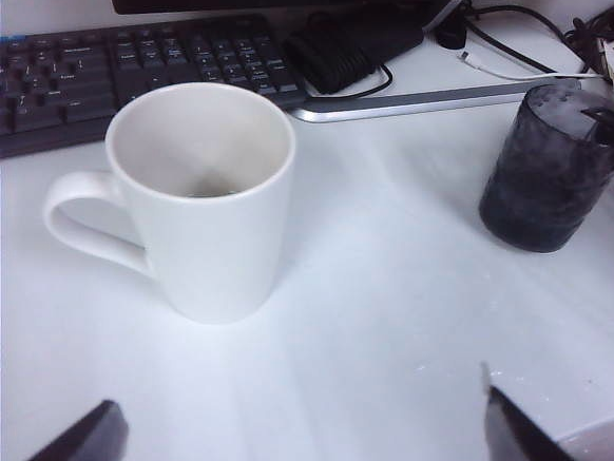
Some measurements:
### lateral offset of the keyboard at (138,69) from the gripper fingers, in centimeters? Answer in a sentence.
The horizontal offset in the image from the tool tip to the keyboard at (138,69) is 16.6 centimeters left.

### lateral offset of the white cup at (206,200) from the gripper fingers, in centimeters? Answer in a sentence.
The horizontal offset in the image from the tool tip to the white cup at (206,200) is 5.1 centimeters left.

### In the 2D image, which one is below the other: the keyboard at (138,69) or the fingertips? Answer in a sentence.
In the 2D image, the fingertips are below the keyboard at (138,69).

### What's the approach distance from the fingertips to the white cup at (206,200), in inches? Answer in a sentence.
The gripper's remaining advance to be level with the white cup at (206,200) is 4.5 inches.

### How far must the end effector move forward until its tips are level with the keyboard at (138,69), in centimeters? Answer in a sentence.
Depth-wise, along the approach, the keyboard at (138,69) lies in front of the fingers by 34.1 centimeters.

